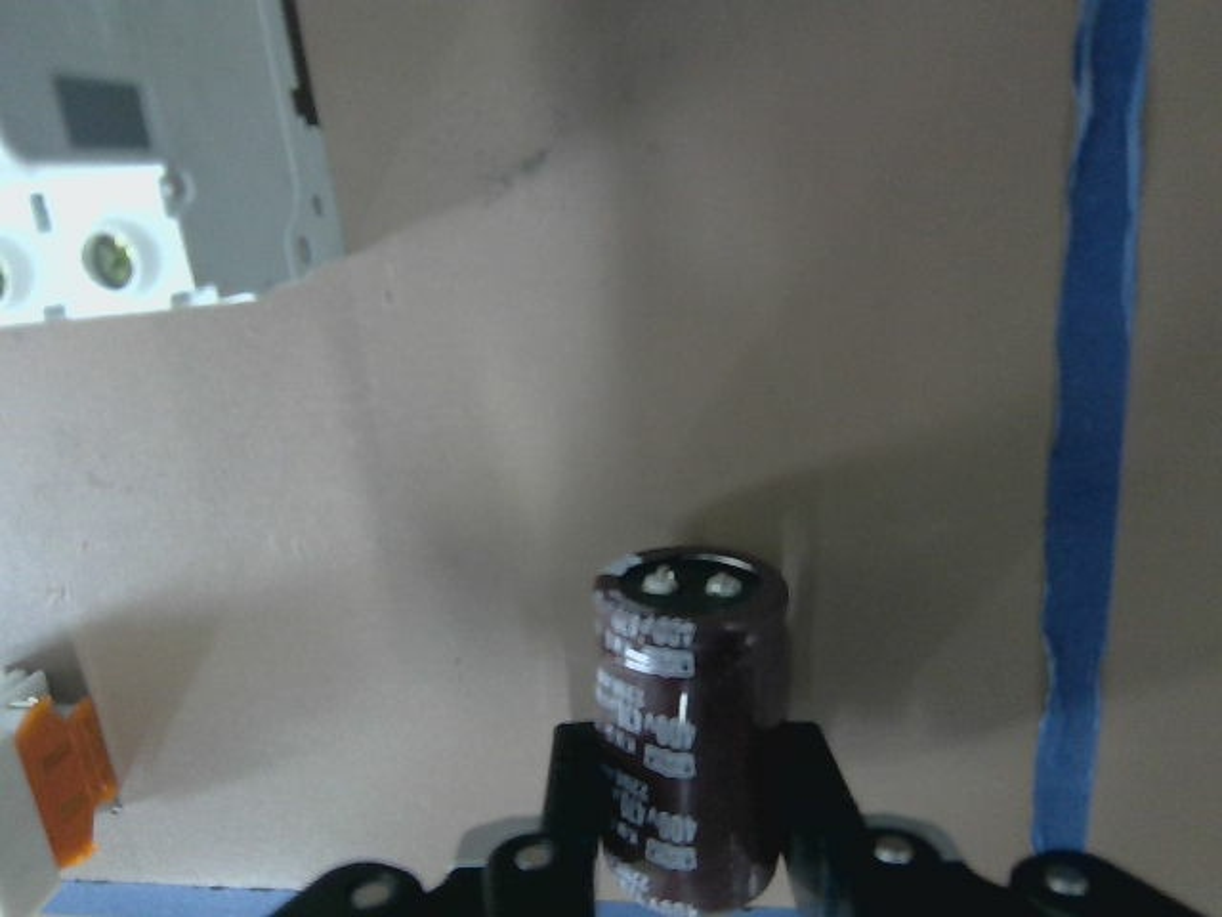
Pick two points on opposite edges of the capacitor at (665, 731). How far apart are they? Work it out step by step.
Actual size ≈ 2.7 cm
Edge pixels: (598, 731), (772, 731)
Apparent size = 772 - 598 = 174 px
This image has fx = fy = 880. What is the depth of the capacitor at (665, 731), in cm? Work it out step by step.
Depth = focal length * actual size / apparent size = 880 * 2.7 / 174 = 13.7 cm
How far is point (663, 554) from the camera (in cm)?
14.9
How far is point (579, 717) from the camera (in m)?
0.166
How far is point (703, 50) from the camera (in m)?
0.129
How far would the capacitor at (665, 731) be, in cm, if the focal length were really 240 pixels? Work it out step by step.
Depth = focal length * actual size / apparent size = 240 * 2.7 / 174 = 3.7 cm
